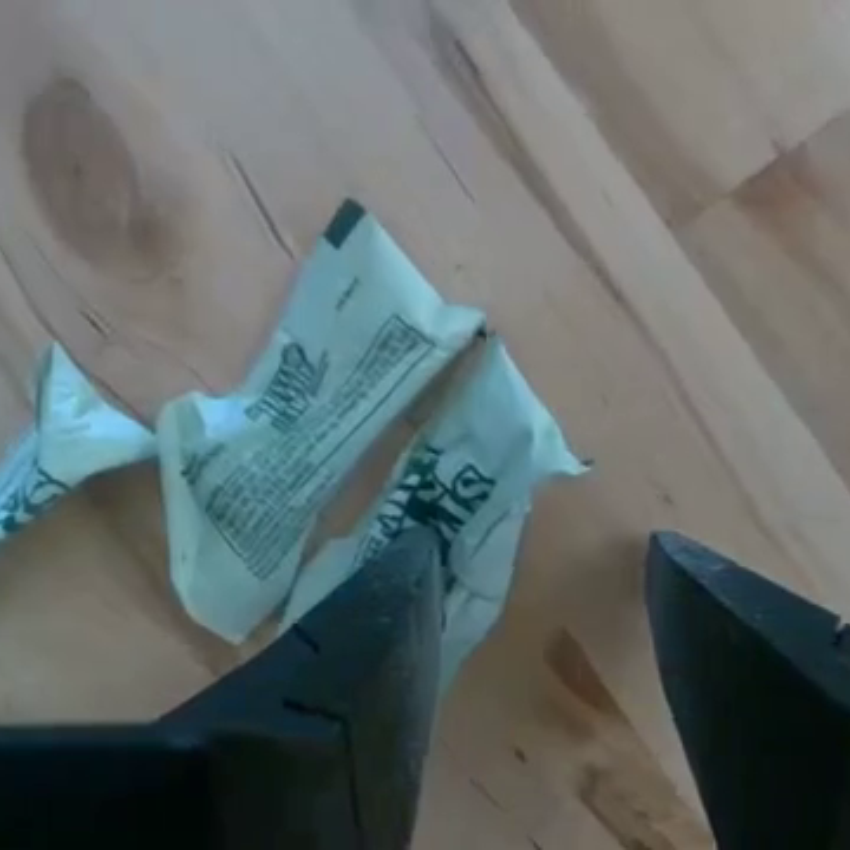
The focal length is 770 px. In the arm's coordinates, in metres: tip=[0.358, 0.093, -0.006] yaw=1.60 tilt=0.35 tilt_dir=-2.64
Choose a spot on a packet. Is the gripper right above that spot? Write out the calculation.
Packet: pixel (473, 473)
Where the gripper would land: (558, 551)
Error right in the image ≈ -0.012 m
Error up in the image ≈ 0.011 m
Image right, in the arm's axes = (cos(yaw), sin(yaw)) = (cos(1.60), sin(1.60)) = (-0.029, 1.000)
Image up, in the arm's axes = (-sin(yaw), cos(yaw)) = (-1.000, -0.029)
Move = error right × image right + error up × image up = -0.012 × (-0.029, 1.000) + 0.011 × (-1.000, -0.029) = (-0.011, -0.012) m
Target = tip + move = (0.358, 0.093) + (-0.011, -0.012) = (0.347, 0.081) m
Length of the move = √((-0.011)² + (-0.012)²) = 0.016 m
Lined up (within 0.02 m)? 0.016 < 0.02, so yes
